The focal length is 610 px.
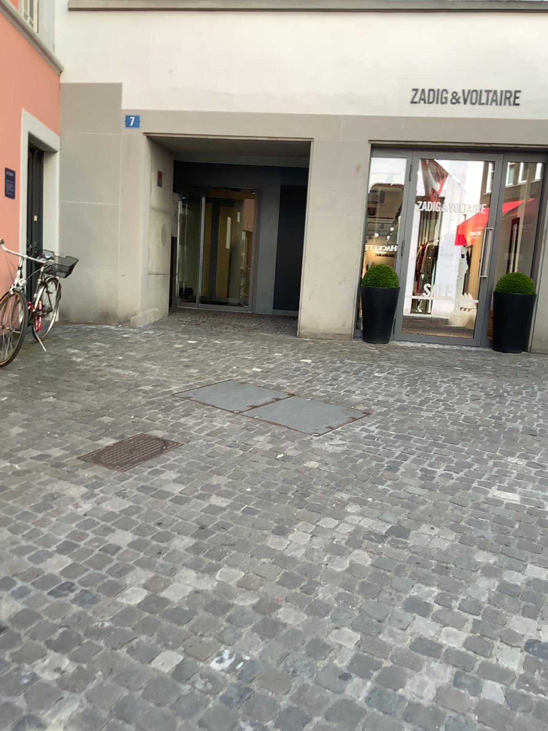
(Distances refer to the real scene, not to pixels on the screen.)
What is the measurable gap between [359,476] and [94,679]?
1.84m

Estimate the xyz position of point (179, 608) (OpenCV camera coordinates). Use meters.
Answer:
(-0.33, 0.85, 2.12)

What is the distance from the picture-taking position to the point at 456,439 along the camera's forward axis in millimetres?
3959

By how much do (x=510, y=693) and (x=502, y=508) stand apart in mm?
1294

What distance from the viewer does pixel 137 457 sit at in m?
3.47

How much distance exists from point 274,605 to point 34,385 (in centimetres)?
338

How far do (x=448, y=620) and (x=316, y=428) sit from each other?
6.72 ft

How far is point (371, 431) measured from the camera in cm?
406

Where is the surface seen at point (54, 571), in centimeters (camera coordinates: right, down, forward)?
(-84, 79, 232)

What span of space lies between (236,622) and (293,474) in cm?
131

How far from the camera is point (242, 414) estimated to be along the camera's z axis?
14.2 ft

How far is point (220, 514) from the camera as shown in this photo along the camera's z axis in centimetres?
281

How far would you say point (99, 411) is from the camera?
4285mm

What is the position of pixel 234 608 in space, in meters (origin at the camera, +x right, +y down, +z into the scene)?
(-0.14, 0.85, 2.12)

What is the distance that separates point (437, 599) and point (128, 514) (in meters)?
1.39

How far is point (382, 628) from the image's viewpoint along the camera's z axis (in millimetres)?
2049

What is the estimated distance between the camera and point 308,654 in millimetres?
1912

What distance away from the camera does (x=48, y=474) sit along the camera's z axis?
3.19 meters
